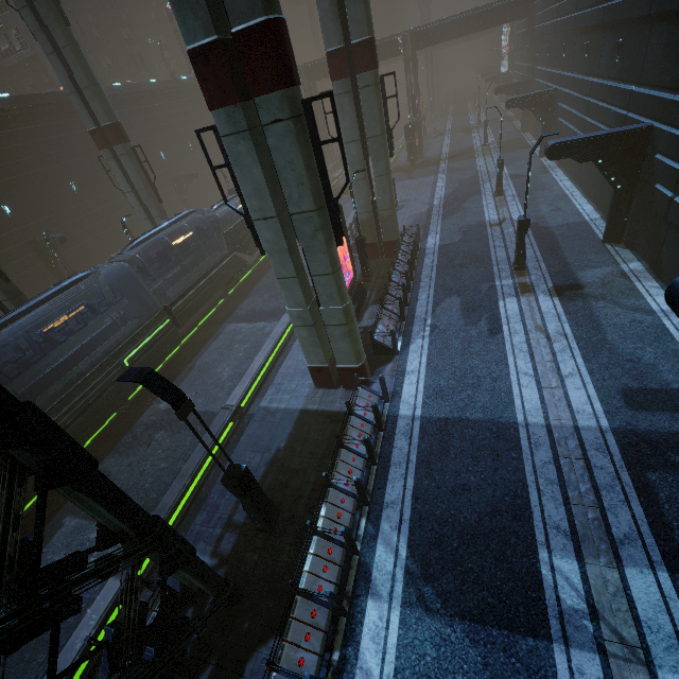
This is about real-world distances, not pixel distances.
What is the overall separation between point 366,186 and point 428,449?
1423 cm

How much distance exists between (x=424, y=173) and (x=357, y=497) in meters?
34.0

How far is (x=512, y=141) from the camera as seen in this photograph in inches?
1435

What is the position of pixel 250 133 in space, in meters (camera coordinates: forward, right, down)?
(7.91, -2.07, -4.81)

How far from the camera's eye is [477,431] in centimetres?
1006

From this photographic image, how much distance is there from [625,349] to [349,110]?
15281mm

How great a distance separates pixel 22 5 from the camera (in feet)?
56.1

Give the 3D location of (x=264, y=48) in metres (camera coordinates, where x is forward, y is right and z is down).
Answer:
(6.74, -1.48, -5.78)

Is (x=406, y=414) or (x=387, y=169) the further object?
(x=387, y=169)

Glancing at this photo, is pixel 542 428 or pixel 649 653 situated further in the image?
pixel 542 428

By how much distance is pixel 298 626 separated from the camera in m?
6.80

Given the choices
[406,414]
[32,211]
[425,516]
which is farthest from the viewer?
[32,211]

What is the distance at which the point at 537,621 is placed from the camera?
6.55m

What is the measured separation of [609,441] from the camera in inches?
352

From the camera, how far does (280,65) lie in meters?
6.88

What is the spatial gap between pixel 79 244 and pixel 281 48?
32.3 meters

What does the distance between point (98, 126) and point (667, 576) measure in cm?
2992

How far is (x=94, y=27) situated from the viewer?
137ft

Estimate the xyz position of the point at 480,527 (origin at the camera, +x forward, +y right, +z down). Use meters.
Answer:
(8.04, 3.33, 4.46)

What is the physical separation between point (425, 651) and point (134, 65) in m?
66.2

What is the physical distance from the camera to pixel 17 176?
26.1 metres

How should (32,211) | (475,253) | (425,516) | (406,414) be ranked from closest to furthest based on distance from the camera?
1. (425,516)
2. (406,414)
3. (475,253)
4. (32,211)

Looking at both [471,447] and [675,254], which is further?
[675,254]
